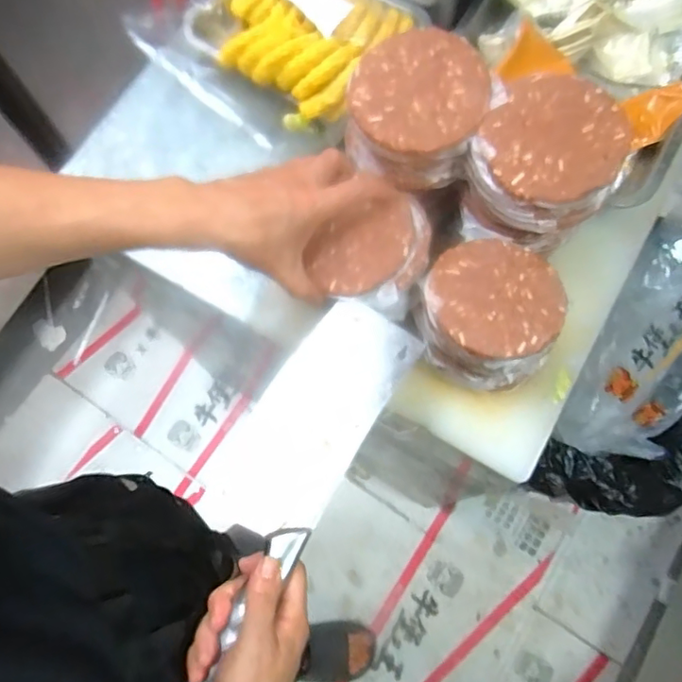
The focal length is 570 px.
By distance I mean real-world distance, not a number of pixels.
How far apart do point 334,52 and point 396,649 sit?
3.611ft

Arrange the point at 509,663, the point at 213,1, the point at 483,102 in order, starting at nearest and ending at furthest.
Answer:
the point at 483,102 < the point at 213,1 < the point at 509,663

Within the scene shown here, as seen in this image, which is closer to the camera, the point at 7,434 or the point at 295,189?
the point at 295,189

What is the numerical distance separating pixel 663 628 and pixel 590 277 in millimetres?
923

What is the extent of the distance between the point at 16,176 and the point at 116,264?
1.118 meters

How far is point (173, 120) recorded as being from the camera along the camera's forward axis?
690 mm

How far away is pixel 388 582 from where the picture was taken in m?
1.223

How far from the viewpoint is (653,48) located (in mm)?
620

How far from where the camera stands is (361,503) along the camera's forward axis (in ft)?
4.157

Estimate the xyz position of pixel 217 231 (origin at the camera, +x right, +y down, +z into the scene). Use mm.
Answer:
(-87, -77, 404)

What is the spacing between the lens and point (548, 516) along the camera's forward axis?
122.3 cm

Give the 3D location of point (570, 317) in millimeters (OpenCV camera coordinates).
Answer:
(215, -22, 534)

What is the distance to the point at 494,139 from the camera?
422 millimetres

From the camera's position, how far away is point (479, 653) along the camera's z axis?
1162mm

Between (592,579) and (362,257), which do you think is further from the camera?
(592,579)

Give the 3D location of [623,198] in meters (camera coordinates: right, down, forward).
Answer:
(0.269, -0.135, 0.541)

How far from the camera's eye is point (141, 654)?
37.3 cm

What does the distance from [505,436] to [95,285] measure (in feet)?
3.899

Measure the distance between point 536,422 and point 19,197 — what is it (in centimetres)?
45.3

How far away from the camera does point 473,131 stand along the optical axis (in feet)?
1.409

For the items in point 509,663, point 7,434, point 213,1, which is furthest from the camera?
point 7,434

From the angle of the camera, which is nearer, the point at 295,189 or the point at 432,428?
the point at 295,189

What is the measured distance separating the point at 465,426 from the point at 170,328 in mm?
1035
